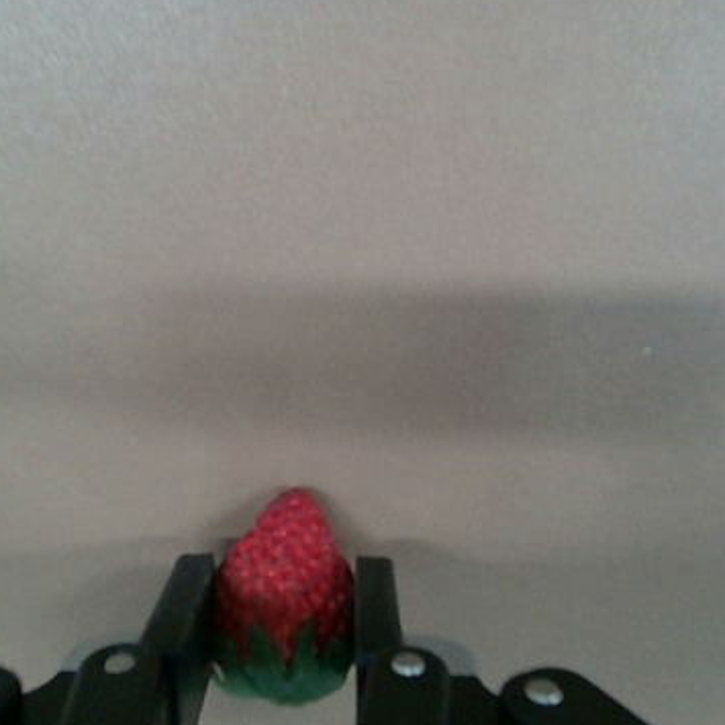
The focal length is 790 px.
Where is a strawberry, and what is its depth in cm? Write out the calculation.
Location: (282, 611)
Edge pixels: (283, 493), (283, 703)
Apparent size = 703 - 493 = 210 px
True size ≈ 4.0 cm
Depth = focal length · true size / apparent size = 790 · 4.0 / 210 = 15.0 cm
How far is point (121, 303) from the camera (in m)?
0.158
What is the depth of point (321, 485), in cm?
16.7
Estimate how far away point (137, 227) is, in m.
0.156
